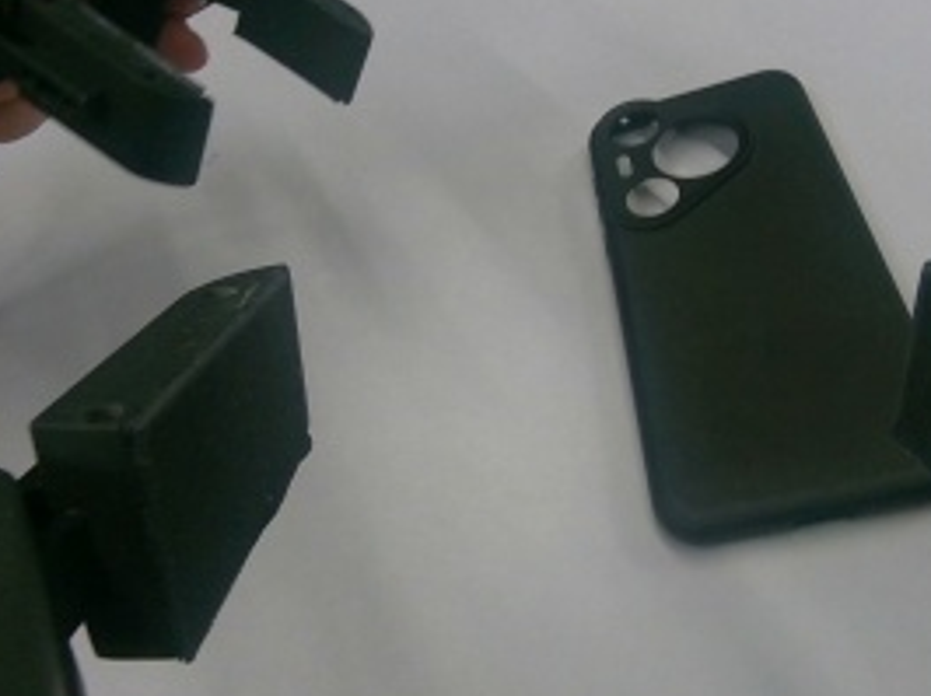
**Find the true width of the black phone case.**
7.5cm

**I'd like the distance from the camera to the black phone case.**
22.0cm

